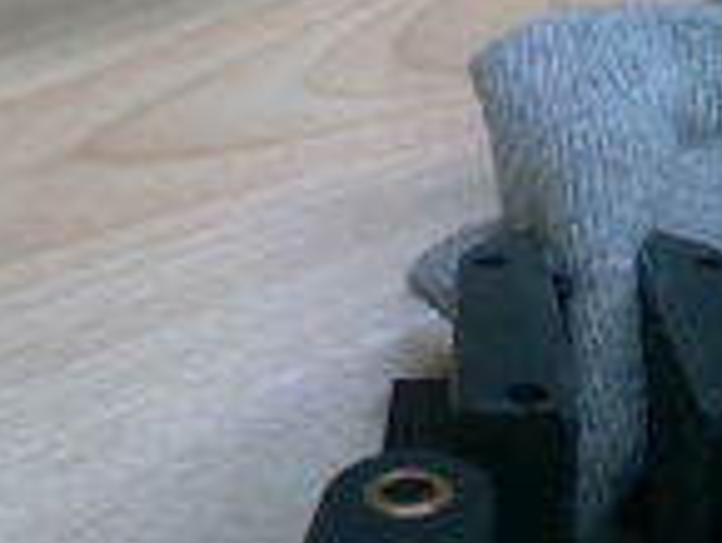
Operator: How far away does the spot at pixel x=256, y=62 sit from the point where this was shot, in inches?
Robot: Approximately 6.0 inches
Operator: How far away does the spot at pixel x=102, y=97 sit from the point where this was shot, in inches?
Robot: Approximately 5.7 inches
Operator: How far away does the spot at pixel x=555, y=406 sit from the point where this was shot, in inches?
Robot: Approximately 2.9 inches
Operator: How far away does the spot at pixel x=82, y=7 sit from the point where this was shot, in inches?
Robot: Approximately 6.1 inches
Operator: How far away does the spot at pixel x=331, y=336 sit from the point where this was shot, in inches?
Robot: Approximately 5.0 inches
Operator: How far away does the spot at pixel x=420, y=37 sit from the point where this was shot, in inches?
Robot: Approximately 6.3 inches
